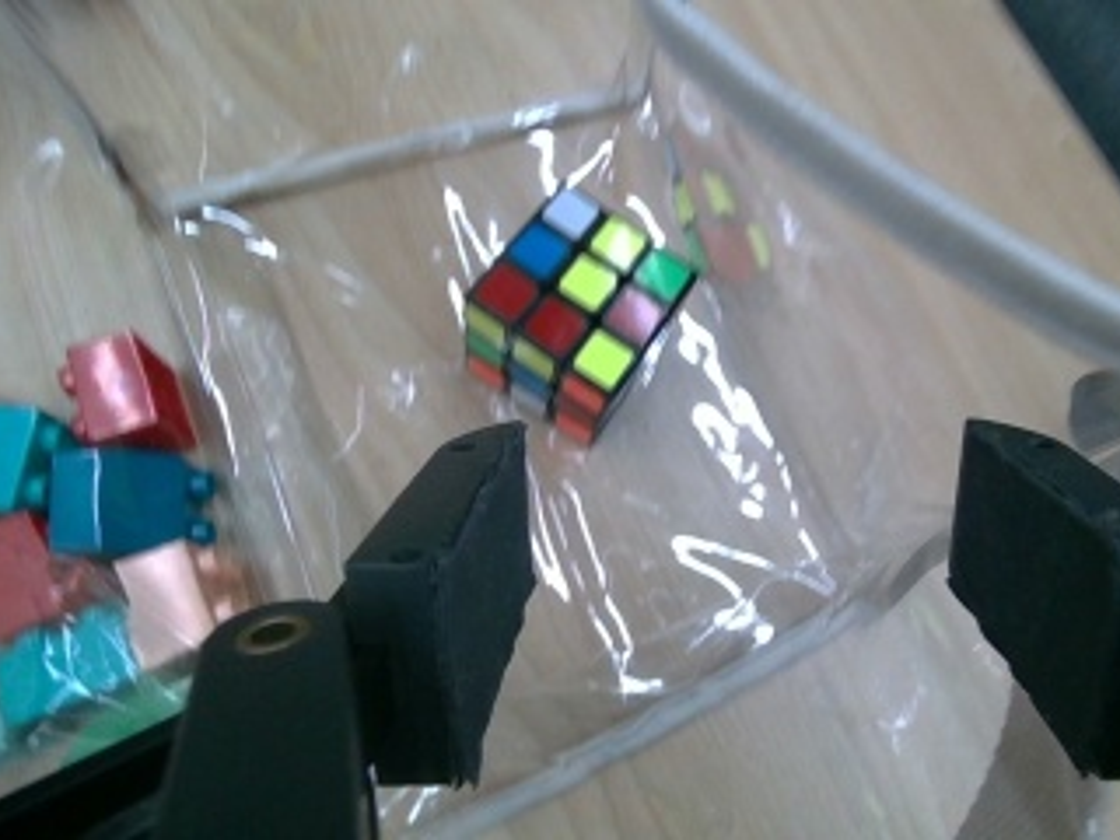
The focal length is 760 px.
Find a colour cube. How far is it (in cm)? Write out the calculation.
Location: (579, 295)
Endpoints: (515, 392), (626, 222)
Size in the image = √((626 - 515)² + (392 - 222)²) = 203 px
Real size ≈ 6.9 cm
Depth = focal length × real size / size in the image = 760 × 6.9 / 203 = 25.8 cm
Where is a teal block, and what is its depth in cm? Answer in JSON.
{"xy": [5, 435], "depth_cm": 21.6}
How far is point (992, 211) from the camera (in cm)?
36.5
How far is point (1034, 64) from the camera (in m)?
0.402
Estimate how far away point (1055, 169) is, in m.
0.383
